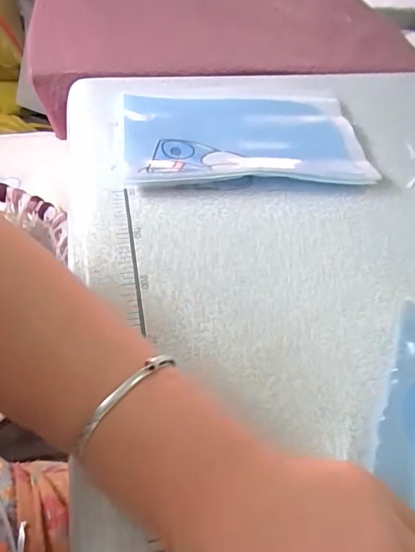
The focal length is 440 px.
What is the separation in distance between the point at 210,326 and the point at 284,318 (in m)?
0.052

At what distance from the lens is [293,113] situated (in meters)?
0.456

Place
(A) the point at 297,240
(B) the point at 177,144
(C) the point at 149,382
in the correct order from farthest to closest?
(B) the point at 177,144 → (A) the point at 297,240 → (C) the point at 149,382

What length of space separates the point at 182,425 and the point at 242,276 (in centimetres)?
15.1

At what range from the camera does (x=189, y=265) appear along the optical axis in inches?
13.22

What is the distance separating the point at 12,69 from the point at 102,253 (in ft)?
4.700

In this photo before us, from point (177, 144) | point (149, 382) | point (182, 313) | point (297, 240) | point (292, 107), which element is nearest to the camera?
point (149, 382)

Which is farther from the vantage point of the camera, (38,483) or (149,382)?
(38,483)

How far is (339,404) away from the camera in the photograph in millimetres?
277

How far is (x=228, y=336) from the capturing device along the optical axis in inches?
11.77

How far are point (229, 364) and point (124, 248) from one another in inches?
4.83

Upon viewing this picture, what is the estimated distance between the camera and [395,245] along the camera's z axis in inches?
14.32

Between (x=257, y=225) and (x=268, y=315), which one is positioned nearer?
(x=268, y=315)

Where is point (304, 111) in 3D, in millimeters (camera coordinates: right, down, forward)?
(101, -171, 455)

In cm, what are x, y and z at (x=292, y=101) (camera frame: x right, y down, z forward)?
(9.0, -18.6, 46.6)

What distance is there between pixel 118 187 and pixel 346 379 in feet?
0.769

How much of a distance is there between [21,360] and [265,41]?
2.423 ft

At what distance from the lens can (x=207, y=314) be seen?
311mm

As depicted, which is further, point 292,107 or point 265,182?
point 292,107

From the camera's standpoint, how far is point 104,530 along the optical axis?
225 millimetres

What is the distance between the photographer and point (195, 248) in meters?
0.347

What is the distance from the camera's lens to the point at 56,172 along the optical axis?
3.149ft

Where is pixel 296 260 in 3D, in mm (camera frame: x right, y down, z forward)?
(69, -12, 344)
